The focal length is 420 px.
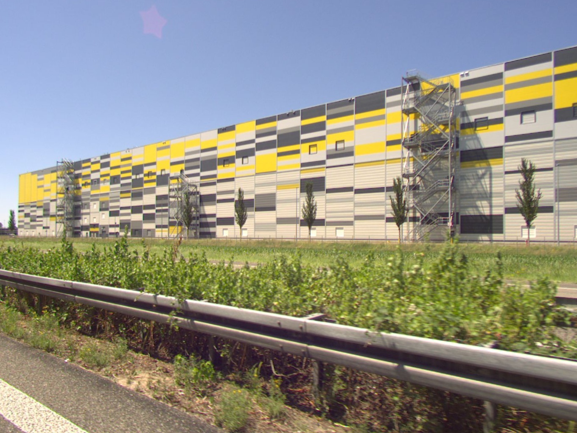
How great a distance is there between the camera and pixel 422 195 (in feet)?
254

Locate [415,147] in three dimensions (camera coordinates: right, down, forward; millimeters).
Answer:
(22310, -11973, 78390)

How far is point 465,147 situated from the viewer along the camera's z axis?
73958 millimetres

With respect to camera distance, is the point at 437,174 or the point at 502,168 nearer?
the point at 502,168

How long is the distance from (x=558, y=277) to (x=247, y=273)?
20.3 meters

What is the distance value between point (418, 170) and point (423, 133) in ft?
19.8

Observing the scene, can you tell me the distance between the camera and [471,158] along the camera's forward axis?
73.2 meters

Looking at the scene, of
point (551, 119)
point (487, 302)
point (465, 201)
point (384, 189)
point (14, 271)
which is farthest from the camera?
point (384, 189)

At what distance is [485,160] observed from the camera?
7197cm

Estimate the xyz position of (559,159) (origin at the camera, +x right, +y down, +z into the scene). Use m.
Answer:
(39.18, -7.96, 66.38)

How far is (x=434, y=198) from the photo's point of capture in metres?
76.4

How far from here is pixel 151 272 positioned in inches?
287

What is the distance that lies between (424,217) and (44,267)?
7153 centimetres

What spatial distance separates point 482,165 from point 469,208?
6.93 metres

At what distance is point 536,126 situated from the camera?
224 ft

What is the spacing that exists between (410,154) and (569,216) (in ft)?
83.3

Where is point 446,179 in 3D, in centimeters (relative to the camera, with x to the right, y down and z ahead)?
(2655, -605, 7541)

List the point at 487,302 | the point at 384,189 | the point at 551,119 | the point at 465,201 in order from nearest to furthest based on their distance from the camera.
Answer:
the point at 487,302
the point at 551,119
the point at 465,201
the point at 384,189

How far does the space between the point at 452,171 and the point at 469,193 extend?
14.8ft

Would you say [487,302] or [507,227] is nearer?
[487,302]

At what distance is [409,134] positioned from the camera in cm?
7947

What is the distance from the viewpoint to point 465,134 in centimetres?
7398

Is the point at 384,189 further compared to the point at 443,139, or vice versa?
the point at 384,189
